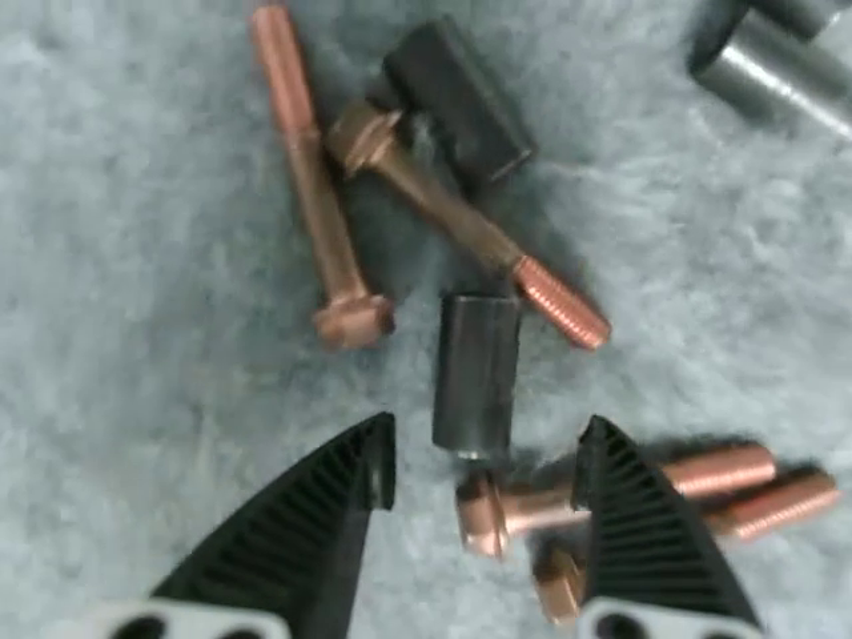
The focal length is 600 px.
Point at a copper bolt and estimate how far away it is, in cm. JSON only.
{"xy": [543, 509], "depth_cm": 13.5}
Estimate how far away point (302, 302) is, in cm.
13.6
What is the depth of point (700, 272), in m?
0.14
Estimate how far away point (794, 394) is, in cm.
14.0
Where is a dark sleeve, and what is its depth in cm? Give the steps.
Position in the image: (477, 373)
Endpoints: (468, 460), (483, 291)
Span in pixels = √((483 − 468)² + (460 − 291)²) = 170 px
Physical span ≈ 3.6 cm
Distance = focal length × physical span / span in pixels = 600 × 3.6 / 170 = 12.7 cm
